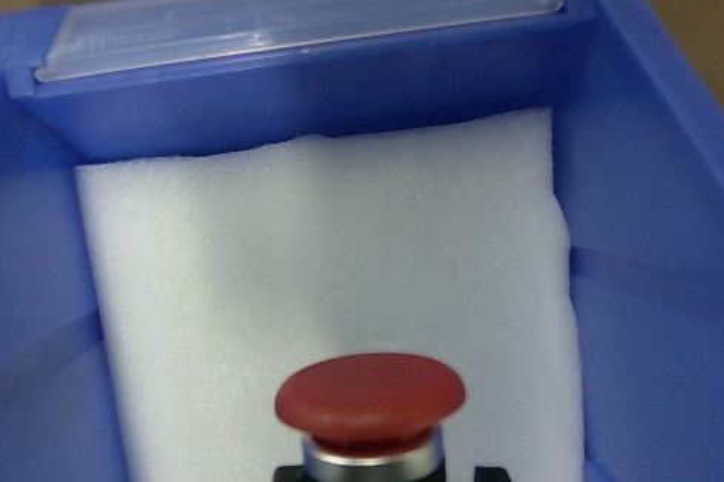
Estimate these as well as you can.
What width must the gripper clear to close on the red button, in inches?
about 1.6 inches
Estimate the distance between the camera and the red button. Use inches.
about 5.5 inches
